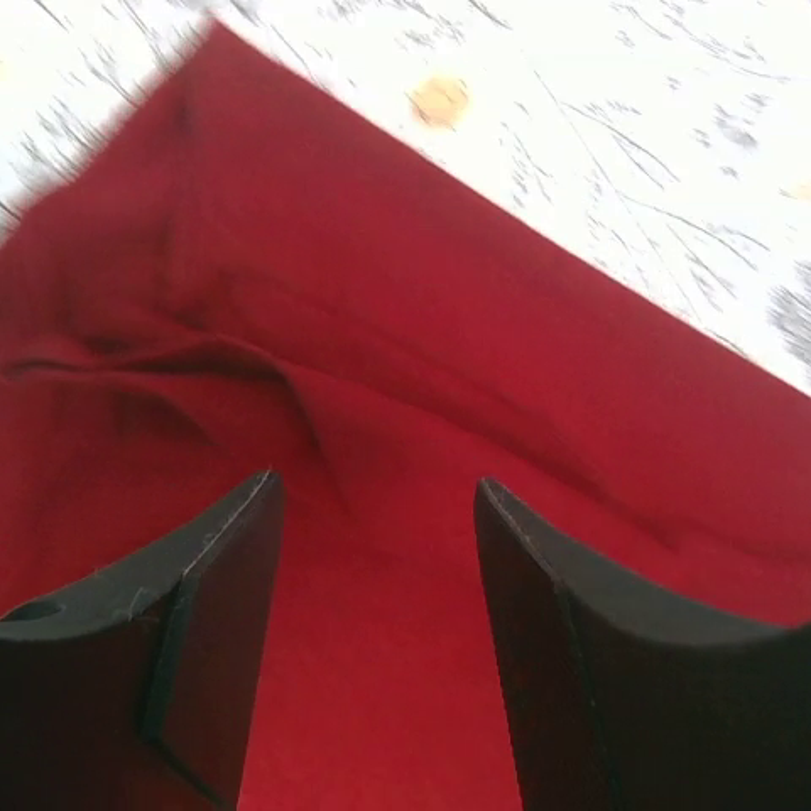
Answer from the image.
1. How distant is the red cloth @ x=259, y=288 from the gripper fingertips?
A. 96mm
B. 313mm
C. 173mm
A
